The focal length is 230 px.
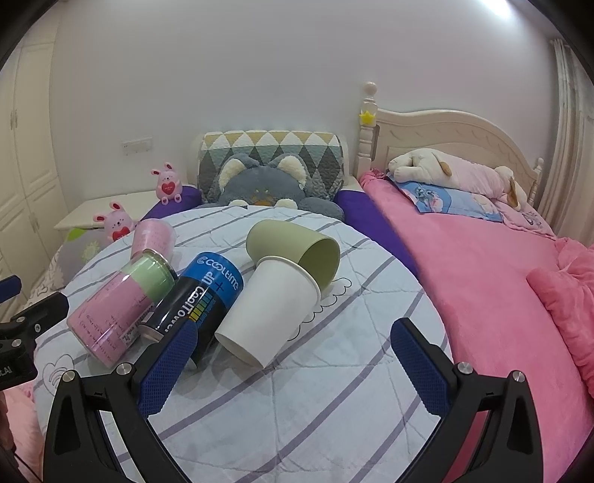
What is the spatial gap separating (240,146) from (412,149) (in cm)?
89.5

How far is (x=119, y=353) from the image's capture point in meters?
0.153

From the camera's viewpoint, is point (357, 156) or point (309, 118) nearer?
point (309, 118)

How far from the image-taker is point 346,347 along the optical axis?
20.7 centimetres

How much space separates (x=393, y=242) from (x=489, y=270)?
352 mm

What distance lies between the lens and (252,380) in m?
0.174

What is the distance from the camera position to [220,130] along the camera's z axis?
3.499 feet

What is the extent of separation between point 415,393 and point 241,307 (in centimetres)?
17.8

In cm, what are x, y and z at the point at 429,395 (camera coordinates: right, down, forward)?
(5.0, 5.6, 6.2)

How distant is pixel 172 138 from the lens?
3.486 ft

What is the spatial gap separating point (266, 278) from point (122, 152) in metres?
1.485

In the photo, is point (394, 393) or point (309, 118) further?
point (309, 118)

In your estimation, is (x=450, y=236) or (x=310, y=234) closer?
(x=310, y=234)

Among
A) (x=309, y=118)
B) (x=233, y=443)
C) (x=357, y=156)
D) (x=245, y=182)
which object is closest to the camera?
(x=233, y=443)

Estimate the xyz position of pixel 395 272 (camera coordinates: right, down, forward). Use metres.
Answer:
(0.142, 0.043, 0.309)

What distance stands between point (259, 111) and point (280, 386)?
1167 mm

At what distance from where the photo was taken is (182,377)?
16.6cm

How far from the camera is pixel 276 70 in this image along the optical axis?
90.3cm

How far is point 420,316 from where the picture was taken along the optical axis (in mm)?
240

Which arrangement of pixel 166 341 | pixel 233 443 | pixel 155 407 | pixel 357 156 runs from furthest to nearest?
pixel 357 156, pixel 233 443, pixel 166 341, pixel 155 407

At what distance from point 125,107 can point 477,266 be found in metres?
1.826

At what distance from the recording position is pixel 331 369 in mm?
186

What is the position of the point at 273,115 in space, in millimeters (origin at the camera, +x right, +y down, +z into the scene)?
(-113, -632, 1039)
